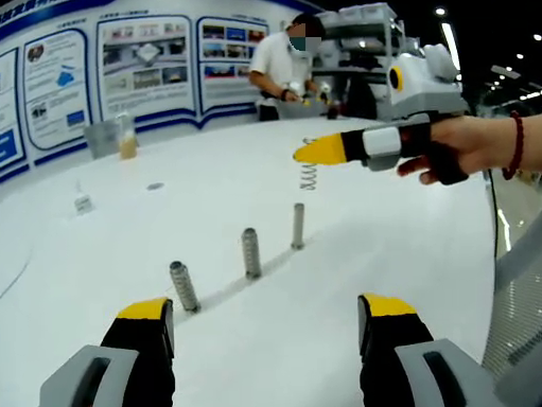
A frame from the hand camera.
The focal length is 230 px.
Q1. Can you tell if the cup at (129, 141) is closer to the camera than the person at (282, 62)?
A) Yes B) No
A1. A) Yes

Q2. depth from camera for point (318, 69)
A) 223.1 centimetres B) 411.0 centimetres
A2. A) 223.1 centimetres

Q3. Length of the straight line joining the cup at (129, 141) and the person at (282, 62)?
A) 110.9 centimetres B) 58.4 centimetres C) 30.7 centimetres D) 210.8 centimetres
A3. A) 110.9 centimetres

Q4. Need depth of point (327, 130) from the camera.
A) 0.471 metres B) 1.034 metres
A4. B) 1.034 metres

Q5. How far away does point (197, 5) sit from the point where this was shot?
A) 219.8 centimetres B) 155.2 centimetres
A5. B) 155.2 centimetres

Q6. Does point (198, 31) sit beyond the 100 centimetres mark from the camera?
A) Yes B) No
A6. A) Yes

